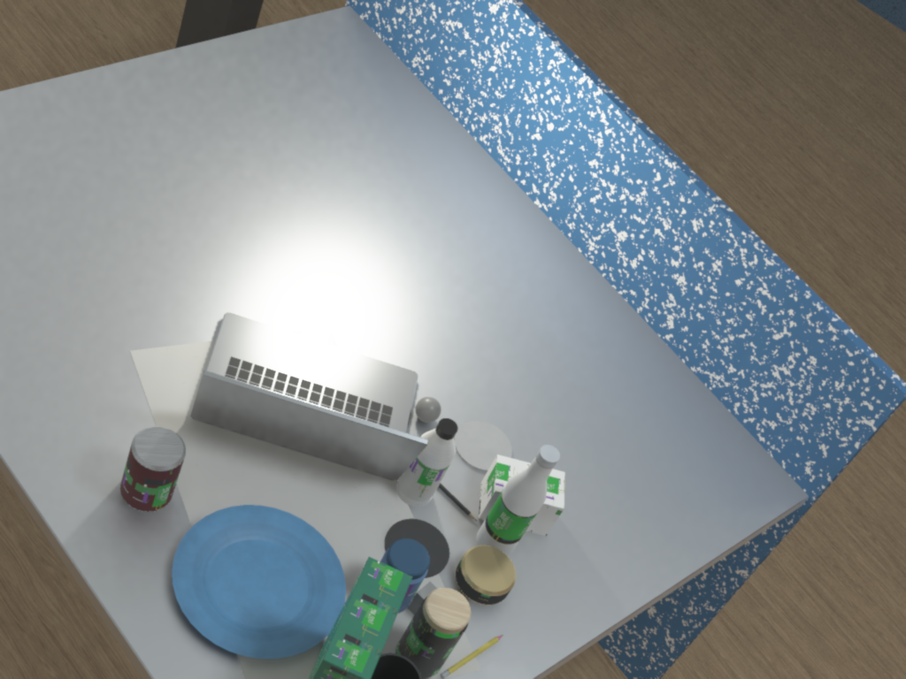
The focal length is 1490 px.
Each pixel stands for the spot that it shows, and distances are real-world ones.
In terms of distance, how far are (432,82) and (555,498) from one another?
995 mm

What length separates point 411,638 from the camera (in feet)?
6.572

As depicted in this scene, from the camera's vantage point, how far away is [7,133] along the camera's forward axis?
246.6cm

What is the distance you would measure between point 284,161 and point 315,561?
2.712ft

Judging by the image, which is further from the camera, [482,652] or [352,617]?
[482,652]

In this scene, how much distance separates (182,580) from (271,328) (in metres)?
0.489

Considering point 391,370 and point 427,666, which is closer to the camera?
point 427,666

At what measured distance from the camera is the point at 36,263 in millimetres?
2310

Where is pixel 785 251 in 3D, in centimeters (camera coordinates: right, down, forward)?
(91.4, -24.2, 410.5)

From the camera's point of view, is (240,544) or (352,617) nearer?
(352,617)

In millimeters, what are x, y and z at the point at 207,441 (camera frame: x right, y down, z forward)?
(-361, 150, 2195)

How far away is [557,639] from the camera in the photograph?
2.167 m

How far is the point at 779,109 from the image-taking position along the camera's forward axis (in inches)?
179.02

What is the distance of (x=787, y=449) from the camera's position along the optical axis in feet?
8.247

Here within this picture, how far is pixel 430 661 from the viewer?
2012mm

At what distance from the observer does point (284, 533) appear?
2.122 meters

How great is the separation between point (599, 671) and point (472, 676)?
1.003 metres
